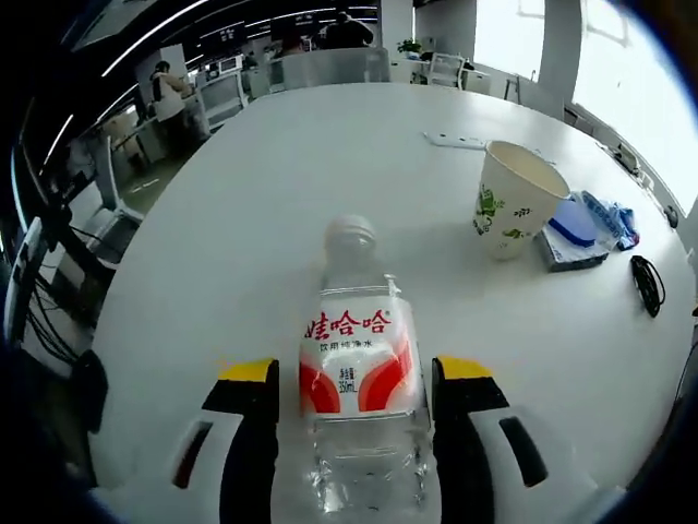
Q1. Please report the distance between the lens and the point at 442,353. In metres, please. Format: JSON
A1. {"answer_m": 0.128}

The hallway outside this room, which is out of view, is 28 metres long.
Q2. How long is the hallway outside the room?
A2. 28 metres

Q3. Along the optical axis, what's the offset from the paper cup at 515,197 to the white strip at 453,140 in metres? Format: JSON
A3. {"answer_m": 0.192}

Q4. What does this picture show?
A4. A gripper is positioned around a clear plastic bottle with a red and white label on a white table in an office.

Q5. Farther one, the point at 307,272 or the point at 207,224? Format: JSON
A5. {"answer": "point at 207,224"}

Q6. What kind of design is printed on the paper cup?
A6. Green leafy plant designs

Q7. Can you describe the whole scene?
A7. A wide-angle view looks over a large white table with a plastic bottle between two gripper fingers with yellow tips. A paper cup, some blue and white items and a black looped object are on the right side of the table. Behind it is an office with chairs, people, bright windows and long ceiling lights.

